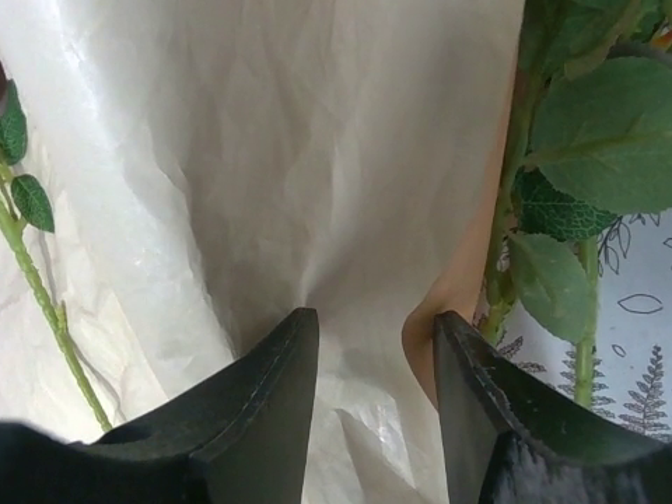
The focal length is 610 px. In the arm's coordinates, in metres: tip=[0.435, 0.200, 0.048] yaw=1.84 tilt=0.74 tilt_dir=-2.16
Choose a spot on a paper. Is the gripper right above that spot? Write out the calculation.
Paper: pixel (255, 52)
Going straight down, the gripper lands at: (385, 314)
Offset right in the image ≈ -0.022 m
Offset up in the image ≈ 0.064 m
Image right, in the arm's axes = (cos(yaw), sin(yaw)) = (cos(1.84), sin(1.84)) = (-0.266, 0.964)
Image up, in the arm's axes = (-sin(yaw), cos(yaw)) = (-0.964, -0.266)
Move = offset right · image right + offset up · image up = -0.022 · (-0.266, 0.964) + 0.064 · (-0.964, -0.266) = (-0.056, -0.038) m
Goal = tip + move = (0.435, 0.200) + (-0.056, -0.038) = (0.379, 0.162) m
Length of the move = √((-0.056)² + (-0.038)²) = 0.068 m
Lined up (within 0.02 m)? 0.068 ≥ 0.02, so no
